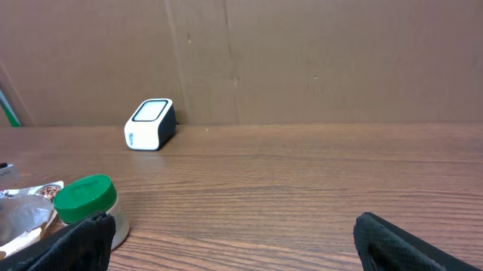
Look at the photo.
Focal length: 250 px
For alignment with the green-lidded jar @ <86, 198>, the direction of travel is left.
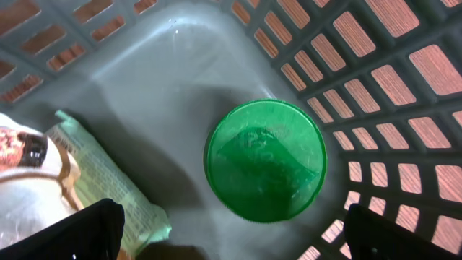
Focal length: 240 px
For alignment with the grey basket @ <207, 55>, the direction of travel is left.
